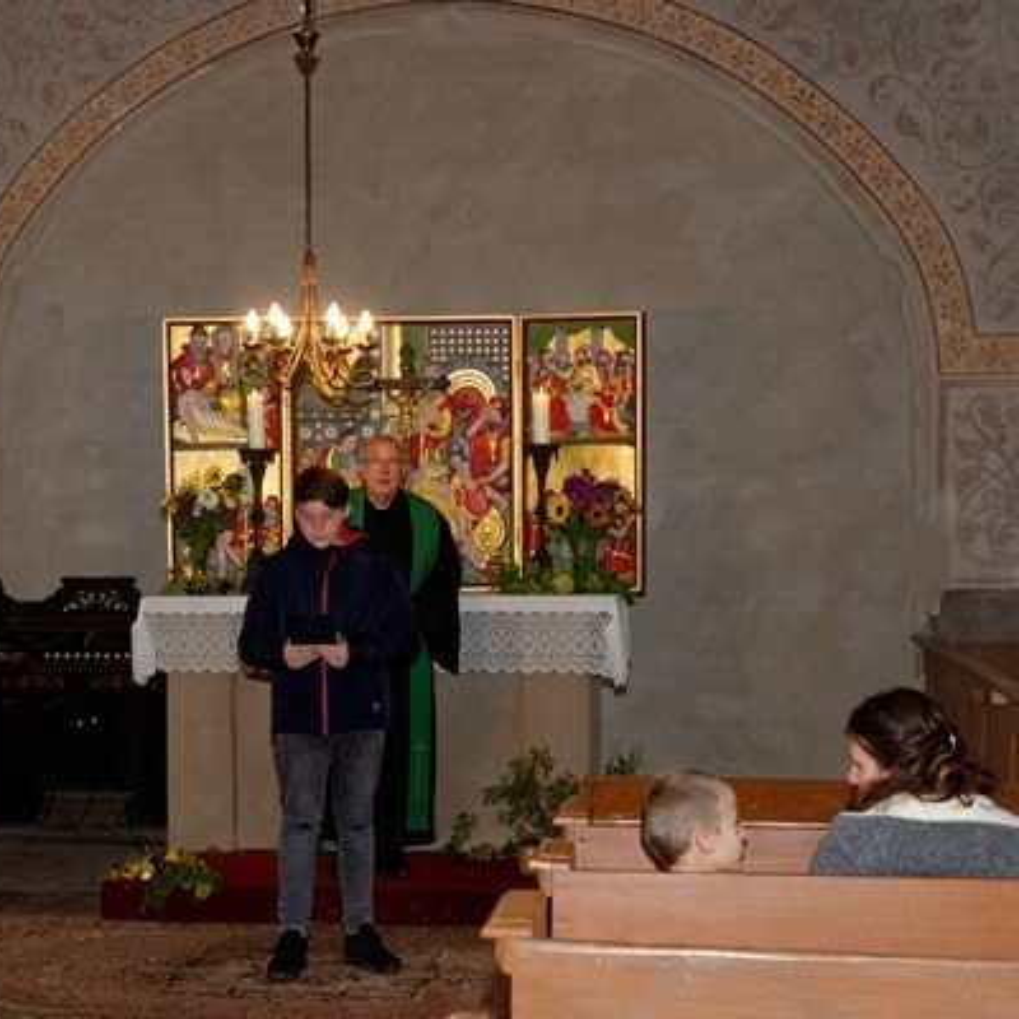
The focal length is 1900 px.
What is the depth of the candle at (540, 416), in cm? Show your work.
Edge pixels: (539, 389), (541, 445)
Actual size ≈ 26.2 cm
Size in pixels = √((541 − 539)² + (445 − 389)²) = 56 px
Depth = focal length × actual size / size in pixels = 1900 × 26.2 / 56 = 888.9 cm
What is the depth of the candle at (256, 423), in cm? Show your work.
Edge pixels: (255, 389), (257, 449)
Actual size ≈ 27.3 cm
Size in pixels = √((257 − 255)² + (449 − 389)²) = 60 px
Depth = focal length × actual size / size in pixels = 1900 × 27.3 / 60 = 864.5 cm
